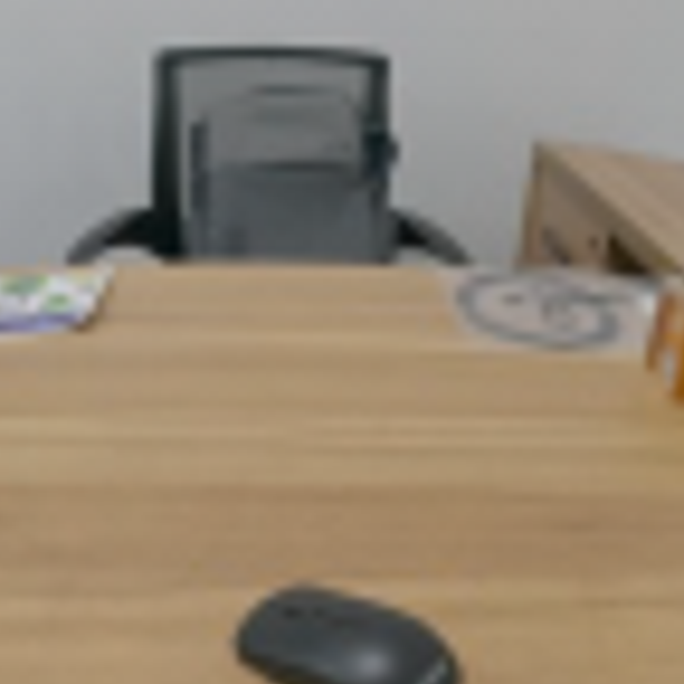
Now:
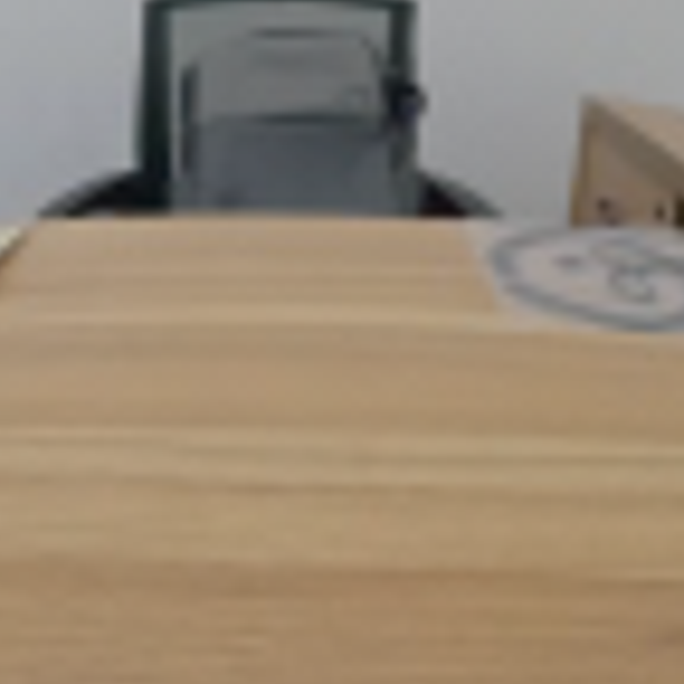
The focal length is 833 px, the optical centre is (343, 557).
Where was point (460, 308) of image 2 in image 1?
[438, 336]
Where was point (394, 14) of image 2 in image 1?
[372, 71]
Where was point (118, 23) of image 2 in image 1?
[122, 69]
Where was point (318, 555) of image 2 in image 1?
[366, 483]
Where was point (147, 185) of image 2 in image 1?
[160, 221]
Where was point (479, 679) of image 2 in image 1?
[461, 543]
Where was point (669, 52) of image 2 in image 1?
[611, 92]
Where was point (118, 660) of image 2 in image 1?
[263, 535]
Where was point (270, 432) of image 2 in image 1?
[326, 416]
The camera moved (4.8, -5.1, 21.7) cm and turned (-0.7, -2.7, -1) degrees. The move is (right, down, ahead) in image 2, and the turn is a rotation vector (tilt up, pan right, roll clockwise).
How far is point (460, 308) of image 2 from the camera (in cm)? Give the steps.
Same point in image 1: (438, 336)
Lens distortion: too large to triangulate
Depth ≈ 45.8 cm
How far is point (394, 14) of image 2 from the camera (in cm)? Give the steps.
Same point in image 1: (372, 71)
Lens distortion: too large to triangulate
Depth ≈ 107.7 cm
